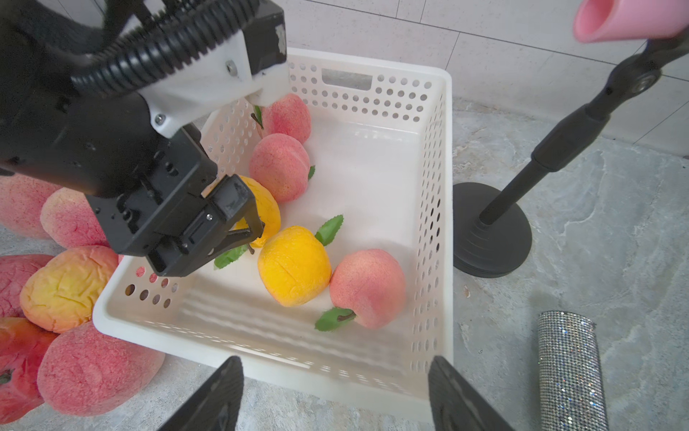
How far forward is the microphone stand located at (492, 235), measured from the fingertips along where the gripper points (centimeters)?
17.9 cm
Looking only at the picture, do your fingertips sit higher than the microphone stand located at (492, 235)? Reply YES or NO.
NO
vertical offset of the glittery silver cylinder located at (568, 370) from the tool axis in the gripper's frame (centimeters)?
down 10.1 cm
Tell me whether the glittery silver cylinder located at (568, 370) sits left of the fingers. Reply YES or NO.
NO
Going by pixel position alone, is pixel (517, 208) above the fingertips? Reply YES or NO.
YES
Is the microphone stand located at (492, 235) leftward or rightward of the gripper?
right
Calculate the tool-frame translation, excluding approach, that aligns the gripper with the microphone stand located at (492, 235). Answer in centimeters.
right 17.6 cm; down 4.1 cm
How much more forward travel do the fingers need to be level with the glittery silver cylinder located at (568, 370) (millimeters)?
70 mm
